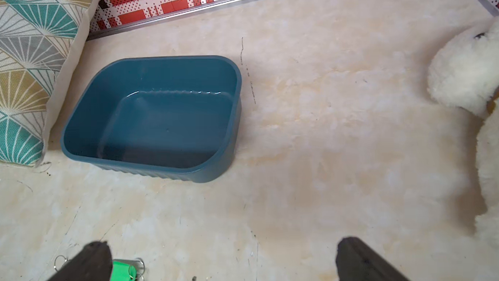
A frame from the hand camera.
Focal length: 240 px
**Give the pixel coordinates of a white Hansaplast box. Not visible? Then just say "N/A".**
N/A

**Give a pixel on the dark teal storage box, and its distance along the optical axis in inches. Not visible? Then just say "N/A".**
(156,171), 10.8 inches

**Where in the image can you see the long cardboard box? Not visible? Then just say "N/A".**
N/A

